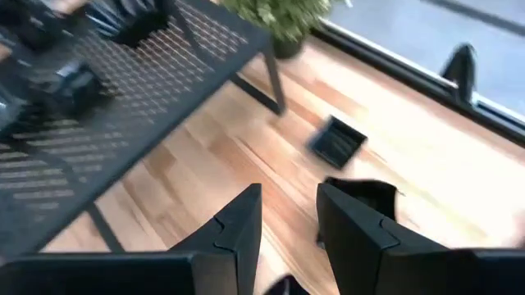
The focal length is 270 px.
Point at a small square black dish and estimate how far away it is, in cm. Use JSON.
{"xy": [338, 140], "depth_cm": 37.6}
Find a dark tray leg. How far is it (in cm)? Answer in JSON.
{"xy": [97, 217], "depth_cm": 39.7}
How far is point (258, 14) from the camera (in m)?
0.32
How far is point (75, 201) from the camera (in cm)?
23.4
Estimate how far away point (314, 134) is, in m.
0.39
